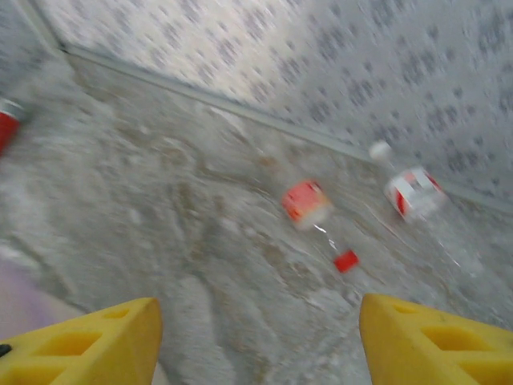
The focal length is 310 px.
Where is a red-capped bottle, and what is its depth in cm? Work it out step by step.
Position in the image: (309, 205)
Endpoints: (289, 216), (323, 192)
Size in the image = sqrt((323 - 289)**2 + (216 - 192)**2) = 42 px
Real size ~ 5.7 cm
Depth = focal length * real size / size in the image = 310 * 5.7 / 42 = 42.1 cm
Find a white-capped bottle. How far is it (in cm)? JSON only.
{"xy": [409, 192], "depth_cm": 42.2}
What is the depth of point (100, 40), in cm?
67.5
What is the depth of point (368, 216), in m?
0.471
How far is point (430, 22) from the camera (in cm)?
34.3
